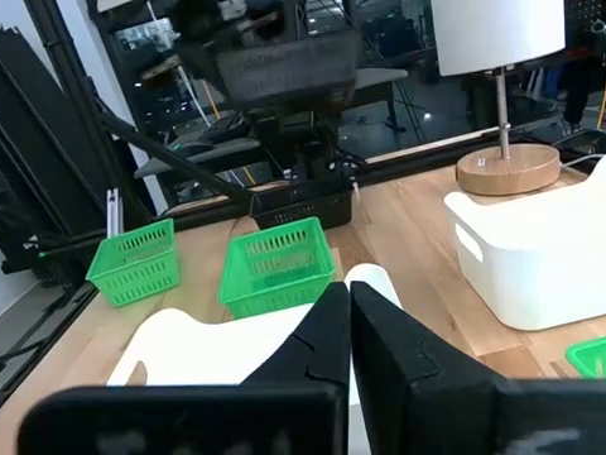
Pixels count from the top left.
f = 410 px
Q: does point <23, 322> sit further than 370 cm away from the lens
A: no
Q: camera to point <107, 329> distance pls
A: 49.9 cm
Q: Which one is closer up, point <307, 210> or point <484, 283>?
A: point <484, 283>
